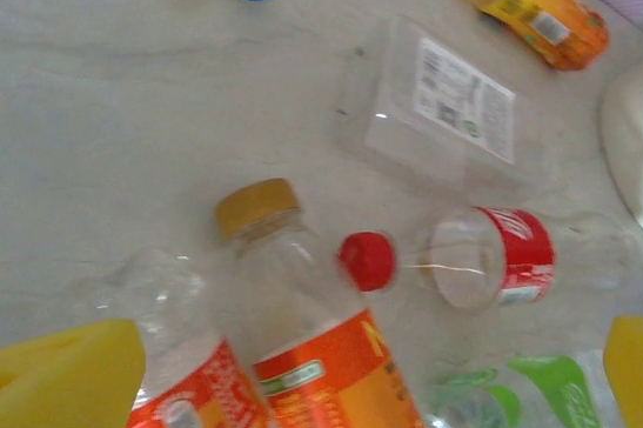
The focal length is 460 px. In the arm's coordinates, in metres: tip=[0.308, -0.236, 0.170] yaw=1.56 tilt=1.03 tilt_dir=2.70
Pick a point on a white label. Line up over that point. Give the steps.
White label: at (455, 95)
Spot straight below the gripper: (216, 362)
Error right in the picture ≈ 0.131 m
Error up in the picture ≈ 0.161 m
Picture right, in the arm's axes = (cos(yaw), sin(yaw)) = (cos(1.56), sin(1.56)) = (0.011, 1.000)
Picture up, in the arm's axes = (-sin(yaw), cos(yaw)) = (-1.000, 0.011)
Move = error right × picture right + error up × picture up = 0.131 × (0.011, 1.000) + 0.161 × (-1.000, 0.011) = (-0.160, 0.133) m
New position = tip + move = (0.308, -0.236) + (-0.160, 0.133) = (0.148, -0.103) m
Distance to move = √((-0.160)² + 0.133²) = 0.208 m
Lined up before the move (within 0.02 m)? 0.208 ≥ 0.02, so no
